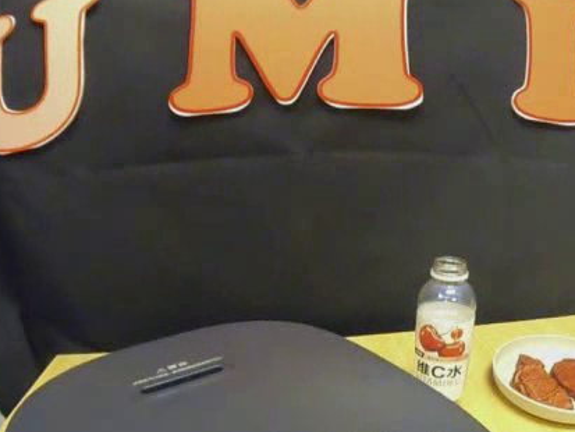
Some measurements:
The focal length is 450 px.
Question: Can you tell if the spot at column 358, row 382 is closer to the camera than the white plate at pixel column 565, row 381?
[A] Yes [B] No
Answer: A

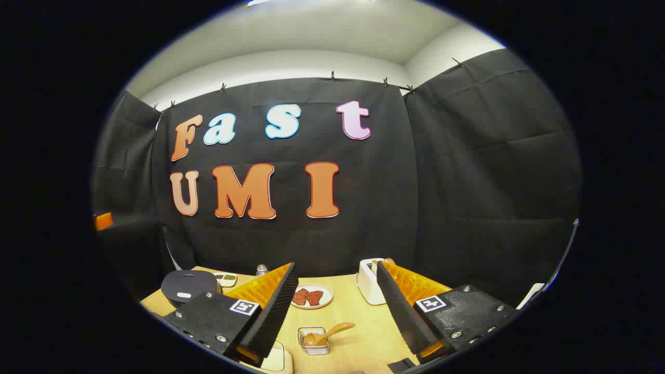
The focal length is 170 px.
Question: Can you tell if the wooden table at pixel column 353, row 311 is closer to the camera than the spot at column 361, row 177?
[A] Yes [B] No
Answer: A

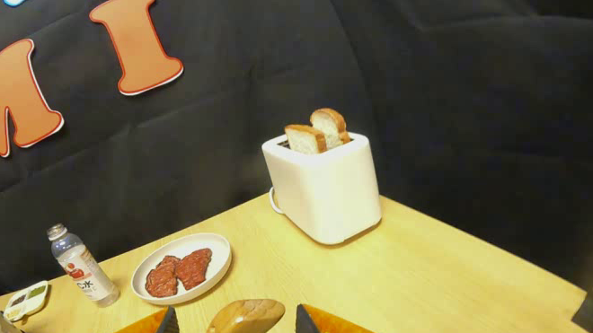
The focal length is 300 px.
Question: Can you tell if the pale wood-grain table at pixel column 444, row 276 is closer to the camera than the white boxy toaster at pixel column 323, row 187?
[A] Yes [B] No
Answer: A

